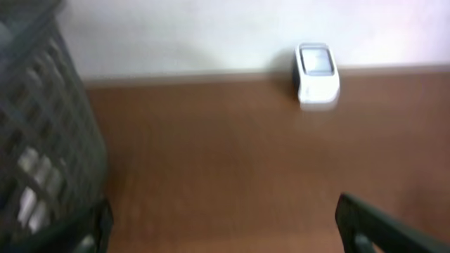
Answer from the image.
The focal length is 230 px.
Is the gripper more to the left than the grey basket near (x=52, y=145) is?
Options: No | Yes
No

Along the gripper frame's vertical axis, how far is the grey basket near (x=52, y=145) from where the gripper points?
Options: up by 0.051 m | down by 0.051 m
down by 0.051 m

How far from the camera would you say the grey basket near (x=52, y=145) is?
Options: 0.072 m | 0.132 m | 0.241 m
0.241 m

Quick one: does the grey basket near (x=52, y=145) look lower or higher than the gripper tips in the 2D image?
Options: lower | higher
higher

